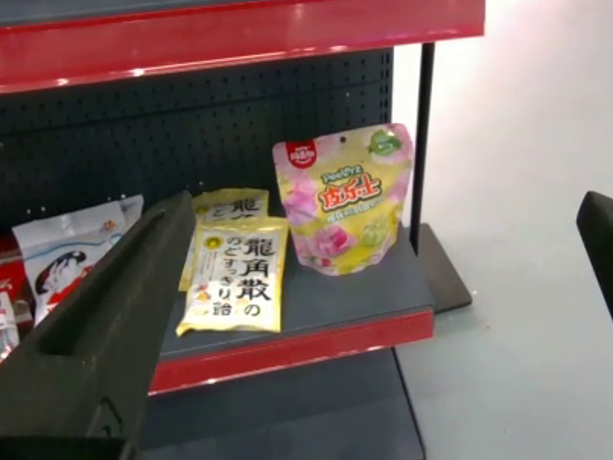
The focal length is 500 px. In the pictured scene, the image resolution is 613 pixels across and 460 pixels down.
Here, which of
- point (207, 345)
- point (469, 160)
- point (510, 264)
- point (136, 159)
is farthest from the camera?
point (469, 160)

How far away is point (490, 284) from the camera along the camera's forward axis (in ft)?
4.24

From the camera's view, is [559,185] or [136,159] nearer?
[136,159]

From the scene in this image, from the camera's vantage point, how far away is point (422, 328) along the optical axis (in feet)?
2.15

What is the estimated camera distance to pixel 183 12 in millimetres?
340

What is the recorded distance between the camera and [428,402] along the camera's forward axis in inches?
42.78

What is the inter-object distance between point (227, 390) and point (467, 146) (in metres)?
1.12

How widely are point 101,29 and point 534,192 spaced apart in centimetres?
144.8

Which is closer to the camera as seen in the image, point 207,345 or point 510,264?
point 207,345

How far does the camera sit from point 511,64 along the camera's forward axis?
6.446 ft

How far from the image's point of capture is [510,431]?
103.3cm

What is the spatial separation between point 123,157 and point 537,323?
1007 mm

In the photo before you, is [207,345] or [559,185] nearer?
[207,345]

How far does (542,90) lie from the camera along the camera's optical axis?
185.2cm

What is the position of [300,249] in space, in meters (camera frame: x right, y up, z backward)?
(-0.005, -0.027, -0.692)

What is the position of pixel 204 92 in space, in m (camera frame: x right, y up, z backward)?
(-0.143, 0.197, -0.732)

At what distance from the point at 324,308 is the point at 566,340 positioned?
804 mm

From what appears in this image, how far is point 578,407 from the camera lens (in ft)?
3.47

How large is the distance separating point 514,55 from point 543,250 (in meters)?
1.03

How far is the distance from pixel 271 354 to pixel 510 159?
1.27 m

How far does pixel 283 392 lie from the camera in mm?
1026

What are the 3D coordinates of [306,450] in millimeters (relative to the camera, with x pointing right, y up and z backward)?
(4, -415, -949)

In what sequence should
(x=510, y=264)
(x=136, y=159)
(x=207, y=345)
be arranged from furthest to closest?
(x=510, y=264)
(x=136, y=159)
(x=207, y=345)
